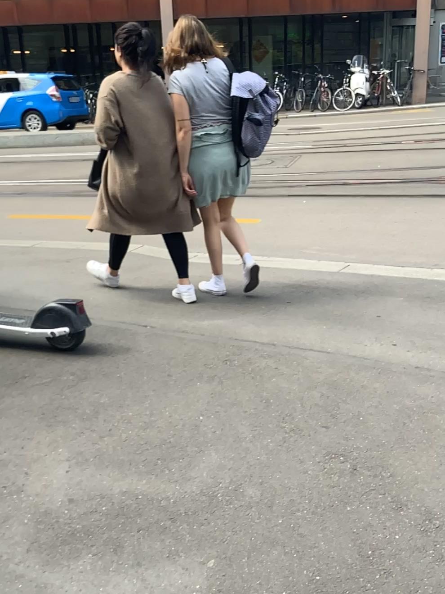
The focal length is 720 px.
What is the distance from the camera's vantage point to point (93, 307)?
14.8 ft

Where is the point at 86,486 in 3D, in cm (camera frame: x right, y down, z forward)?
(-48, 67, 256)

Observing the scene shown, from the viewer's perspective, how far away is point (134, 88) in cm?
430

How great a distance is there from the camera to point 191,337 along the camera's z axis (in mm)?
3876

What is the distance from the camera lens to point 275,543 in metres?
2.20

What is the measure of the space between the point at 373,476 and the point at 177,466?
2.33 ft

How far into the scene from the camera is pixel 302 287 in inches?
184

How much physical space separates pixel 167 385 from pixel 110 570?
125cm

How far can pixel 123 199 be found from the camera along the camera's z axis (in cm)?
442

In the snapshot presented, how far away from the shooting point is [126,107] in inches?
170

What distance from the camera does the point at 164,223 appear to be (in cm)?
442

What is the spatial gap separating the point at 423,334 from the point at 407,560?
183cm

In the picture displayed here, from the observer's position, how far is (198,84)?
4.20 meters

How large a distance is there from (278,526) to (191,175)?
254 centimetres

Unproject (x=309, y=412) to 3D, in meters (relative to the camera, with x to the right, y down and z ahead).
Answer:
(0.36, 0.48, 2.99)

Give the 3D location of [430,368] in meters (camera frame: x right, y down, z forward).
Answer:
(0.98, 0.33, 3.33)
